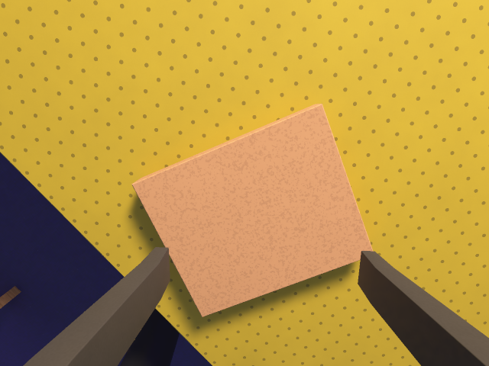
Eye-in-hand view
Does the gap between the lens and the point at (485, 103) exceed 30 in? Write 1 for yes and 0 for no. 0
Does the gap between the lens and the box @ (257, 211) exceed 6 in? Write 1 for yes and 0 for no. 1
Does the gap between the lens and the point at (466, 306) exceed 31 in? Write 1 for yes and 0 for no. 0
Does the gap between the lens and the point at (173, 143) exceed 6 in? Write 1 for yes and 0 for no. 1
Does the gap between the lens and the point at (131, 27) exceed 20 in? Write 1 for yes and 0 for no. 0
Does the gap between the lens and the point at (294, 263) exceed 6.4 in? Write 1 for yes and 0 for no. 1
